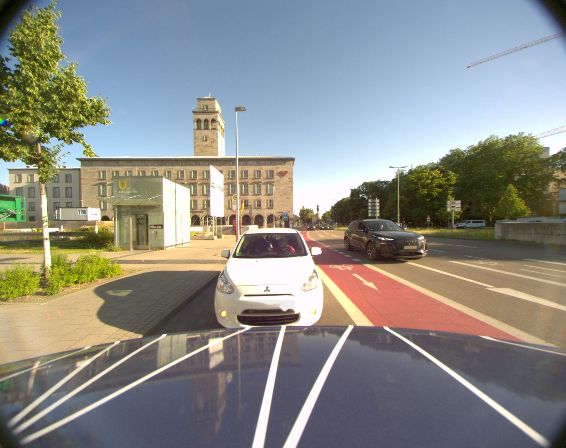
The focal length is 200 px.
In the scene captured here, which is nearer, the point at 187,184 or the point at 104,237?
the point at 104,237

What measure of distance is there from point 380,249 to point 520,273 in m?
3.73

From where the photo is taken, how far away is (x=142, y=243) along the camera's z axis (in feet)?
40.8

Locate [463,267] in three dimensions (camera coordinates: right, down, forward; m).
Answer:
(6.23, 1.42, 6.90)

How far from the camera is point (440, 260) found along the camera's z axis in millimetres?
8146

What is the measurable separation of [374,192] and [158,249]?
77076 millimetres

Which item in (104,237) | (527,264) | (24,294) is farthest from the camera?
(104,237)

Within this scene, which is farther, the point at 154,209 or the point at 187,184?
the point at 187,184

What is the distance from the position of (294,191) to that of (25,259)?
50.5 metres

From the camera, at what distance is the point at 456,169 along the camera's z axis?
53318mm

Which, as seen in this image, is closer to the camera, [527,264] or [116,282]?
[116,282]

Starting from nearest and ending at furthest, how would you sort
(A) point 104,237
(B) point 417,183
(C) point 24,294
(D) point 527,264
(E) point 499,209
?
1. (C) point 24,294
2. (D) point 527,264
3. (A) point 104,237
4. (E) point 499,209
5. (B) point 417,183

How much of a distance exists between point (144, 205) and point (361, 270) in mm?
11499

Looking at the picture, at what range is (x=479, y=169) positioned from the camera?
2175 inches

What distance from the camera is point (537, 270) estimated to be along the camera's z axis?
6115 mm

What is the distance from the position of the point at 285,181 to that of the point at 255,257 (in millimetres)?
52995

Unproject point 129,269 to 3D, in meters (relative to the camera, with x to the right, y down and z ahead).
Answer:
(-5.54, 1.54, 7.12)

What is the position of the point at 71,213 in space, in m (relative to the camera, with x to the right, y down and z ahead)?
(-47.46, -2.86, 44.25)

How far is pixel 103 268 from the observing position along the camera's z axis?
6.03m

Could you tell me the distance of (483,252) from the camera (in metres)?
9.58

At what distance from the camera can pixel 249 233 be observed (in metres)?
28.1

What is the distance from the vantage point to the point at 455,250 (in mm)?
10494

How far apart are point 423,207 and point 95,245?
65683 millimetres
